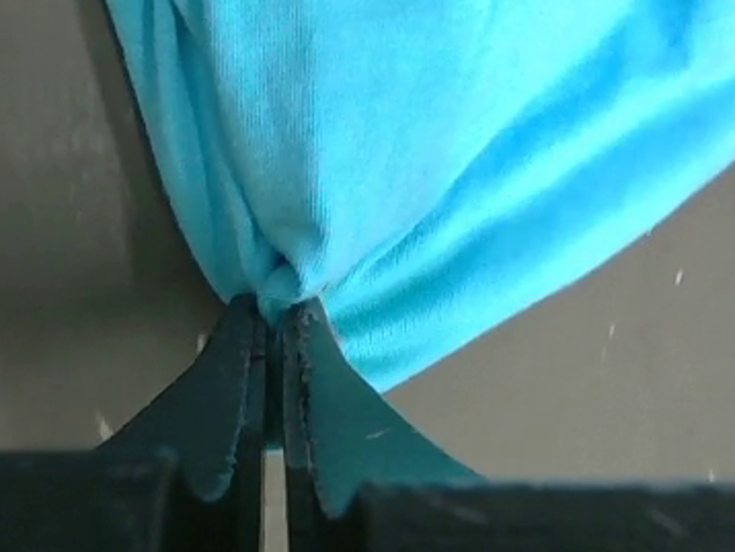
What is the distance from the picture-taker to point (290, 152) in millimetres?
132

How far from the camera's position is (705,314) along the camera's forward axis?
9.92 inches

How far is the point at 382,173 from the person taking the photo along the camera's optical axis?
0.469 feet

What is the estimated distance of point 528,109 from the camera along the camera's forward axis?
0.575 ft

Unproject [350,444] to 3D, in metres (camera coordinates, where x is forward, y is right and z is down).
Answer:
(0.082, -0.002, 0.017)

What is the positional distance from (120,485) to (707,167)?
20.8 cm

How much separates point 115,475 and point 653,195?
0.188 m

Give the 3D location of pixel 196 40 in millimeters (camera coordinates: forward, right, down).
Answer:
(129, -29, -39)

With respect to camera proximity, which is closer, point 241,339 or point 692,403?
point 241,339

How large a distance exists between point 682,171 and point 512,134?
58 mm

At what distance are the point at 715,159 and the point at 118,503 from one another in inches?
8.32

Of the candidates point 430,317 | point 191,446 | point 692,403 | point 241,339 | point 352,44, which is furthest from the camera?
point 692,403

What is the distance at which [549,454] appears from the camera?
0.726 feet

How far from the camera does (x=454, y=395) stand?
19.7cm

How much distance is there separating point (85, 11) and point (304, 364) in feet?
0.236

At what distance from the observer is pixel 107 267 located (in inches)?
5.52

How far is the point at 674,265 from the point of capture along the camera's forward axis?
239 mm

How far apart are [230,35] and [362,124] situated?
28 millimetres

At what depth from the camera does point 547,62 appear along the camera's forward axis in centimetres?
17.1

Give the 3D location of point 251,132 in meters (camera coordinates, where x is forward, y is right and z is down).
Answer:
(0.130, -0.019, -0.024)

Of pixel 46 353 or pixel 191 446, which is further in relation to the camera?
pixel 46 353

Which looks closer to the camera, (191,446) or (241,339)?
(191,446)

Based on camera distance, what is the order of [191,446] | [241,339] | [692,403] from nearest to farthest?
[191,446]
[241,339]
[692,403]
